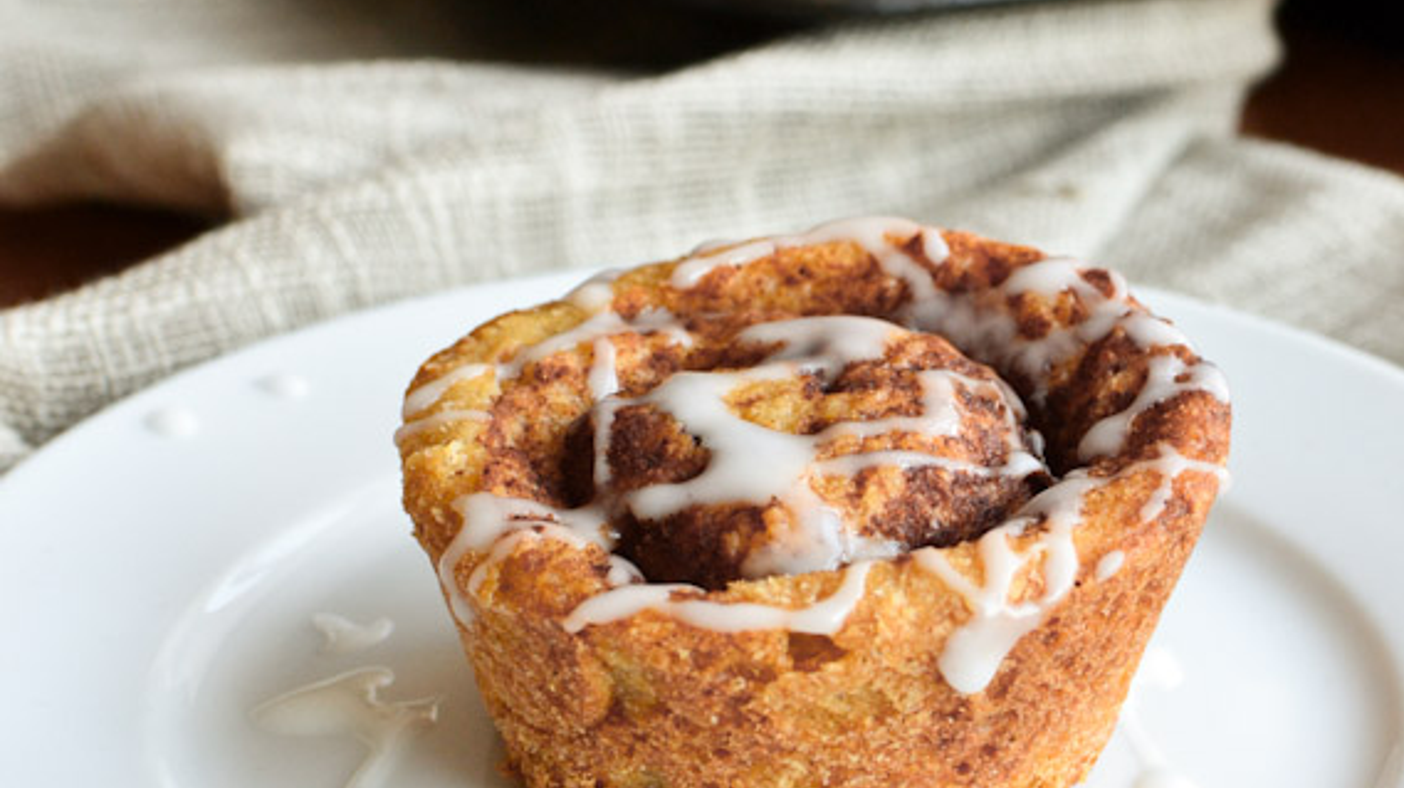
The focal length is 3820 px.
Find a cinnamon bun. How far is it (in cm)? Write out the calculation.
Location: (814, 537)
Edges: (443, 589), (1214, 485)
Apparent span = sqrt((1214 - 443)^2 + (589 - 485)^2) = 778 px
Actual span ≈ 6.8 cm
Depth = focal length * actual span / apparent span = 3820 * 6.8 / 778 = 33.4 cm
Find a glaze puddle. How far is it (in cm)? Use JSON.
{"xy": [359, 725], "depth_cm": 34.9}
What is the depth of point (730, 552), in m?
0.330
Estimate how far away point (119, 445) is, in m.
0.385
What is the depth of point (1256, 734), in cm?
35.0
